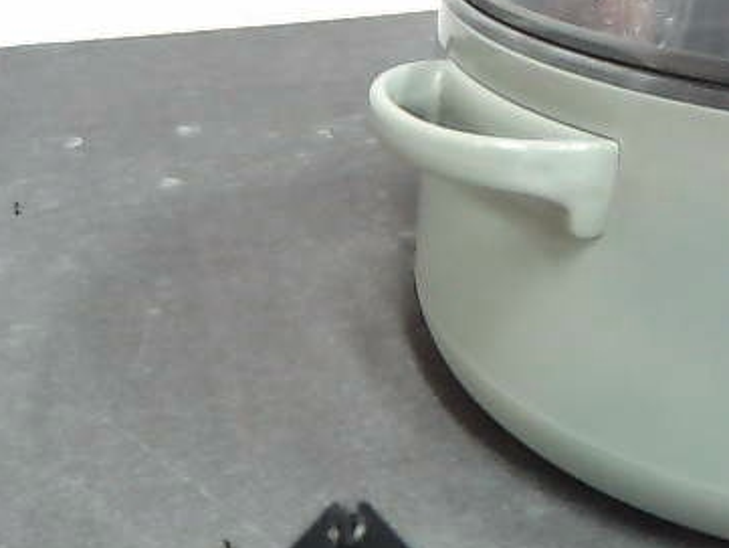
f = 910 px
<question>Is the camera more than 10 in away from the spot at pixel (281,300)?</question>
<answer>yes</answer>
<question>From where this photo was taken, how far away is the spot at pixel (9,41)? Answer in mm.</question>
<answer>It's 692 mm away.</answer>
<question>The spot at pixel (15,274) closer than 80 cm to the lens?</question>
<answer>yes</answer>
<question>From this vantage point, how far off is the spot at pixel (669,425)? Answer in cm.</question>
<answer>23.1 cm, roughly.</answer>
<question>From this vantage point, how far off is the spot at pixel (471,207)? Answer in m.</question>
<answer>0.258 m from the camera.</answer>
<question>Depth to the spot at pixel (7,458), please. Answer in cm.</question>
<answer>Somewhere near 30.0 cm.</answer>
